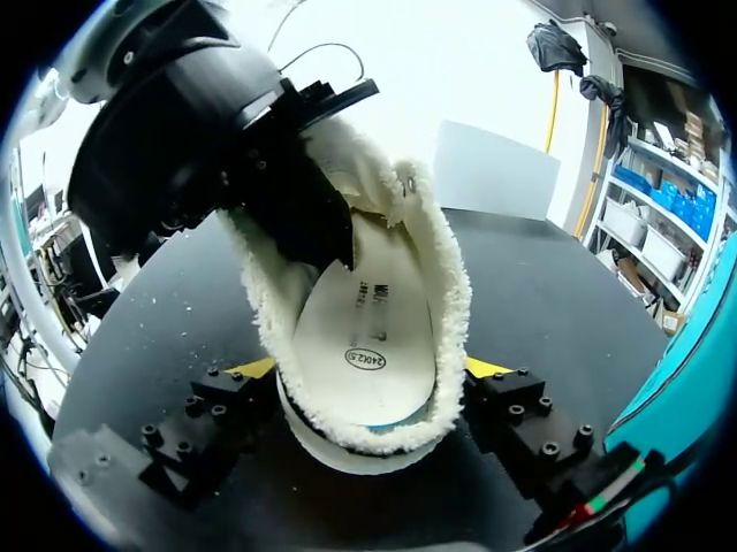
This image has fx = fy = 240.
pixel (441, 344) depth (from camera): 8.7 centimeters
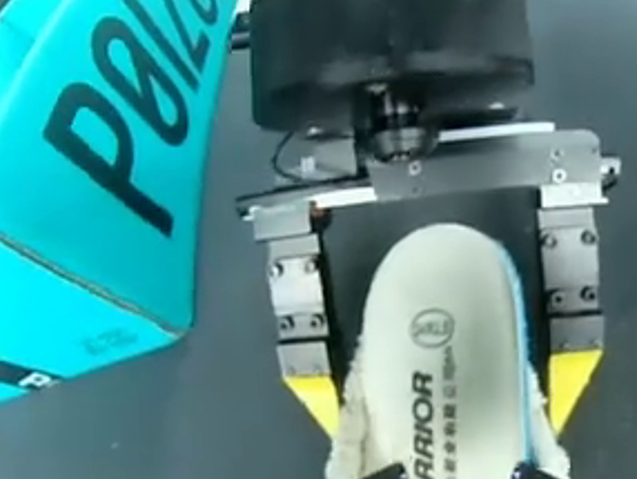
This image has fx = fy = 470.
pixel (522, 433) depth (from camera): 11.3 centimeters
